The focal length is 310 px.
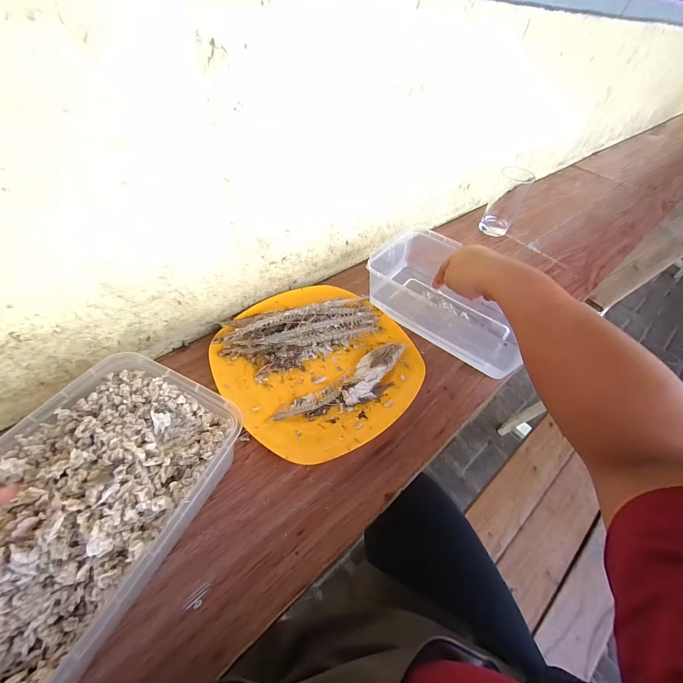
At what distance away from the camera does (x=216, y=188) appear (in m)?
0.32

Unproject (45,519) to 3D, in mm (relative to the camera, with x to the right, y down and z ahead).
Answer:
(-207, 124, 219)

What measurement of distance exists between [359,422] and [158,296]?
10.55 inches

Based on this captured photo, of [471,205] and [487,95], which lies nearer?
[487,95]

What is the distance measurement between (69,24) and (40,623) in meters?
0.37

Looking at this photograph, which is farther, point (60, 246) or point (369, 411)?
point (369, 411)

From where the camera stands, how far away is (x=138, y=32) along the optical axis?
21.8 centimetres

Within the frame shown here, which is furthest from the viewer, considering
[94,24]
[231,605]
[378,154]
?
[378,154]

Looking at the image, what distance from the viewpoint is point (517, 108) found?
2.040 feet

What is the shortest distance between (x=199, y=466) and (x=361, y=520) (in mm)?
161

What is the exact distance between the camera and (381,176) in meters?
0.48

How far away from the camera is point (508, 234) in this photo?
0.69m

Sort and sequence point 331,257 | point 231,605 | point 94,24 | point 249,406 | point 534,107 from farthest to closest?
point 534,107 > point 331,257 > point 249,406 > point 231,605 > point 94,24

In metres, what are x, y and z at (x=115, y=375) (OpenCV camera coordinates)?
(-0.220, 0.033, 0.306)

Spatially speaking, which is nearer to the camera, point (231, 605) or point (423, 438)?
point (231, 605)

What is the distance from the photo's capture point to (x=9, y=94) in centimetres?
19.8

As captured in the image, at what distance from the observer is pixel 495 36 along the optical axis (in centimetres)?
44.8

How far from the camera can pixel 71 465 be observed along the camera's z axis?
0.24 meters

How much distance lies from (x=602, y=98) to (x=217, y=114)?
1.08 metres

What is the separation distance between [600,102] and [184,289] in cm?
117.0

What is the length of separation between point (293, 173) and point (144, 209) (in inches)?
6.57

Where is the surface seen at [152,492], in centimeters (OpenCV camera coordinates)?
(-14.8, 11.8, 24.5)

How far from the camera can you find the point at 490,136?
24.50 inches
